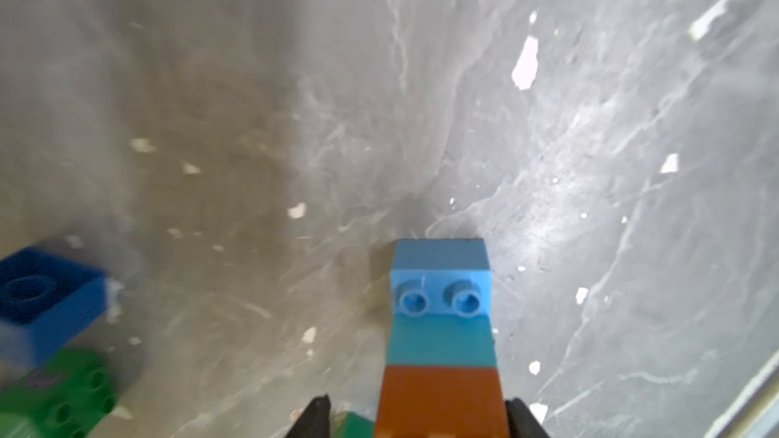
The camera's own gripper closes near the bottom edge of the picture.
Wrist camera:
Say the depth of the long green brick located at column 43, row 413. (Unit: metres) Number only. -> 0.141
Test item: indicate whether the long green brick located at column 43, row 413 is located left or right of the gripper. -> left
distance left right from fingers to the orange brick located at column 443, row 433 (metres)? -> right 0.008
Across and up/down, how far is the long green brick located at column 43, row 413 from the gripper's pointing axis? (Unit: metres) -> left 0.149 and down 0.040
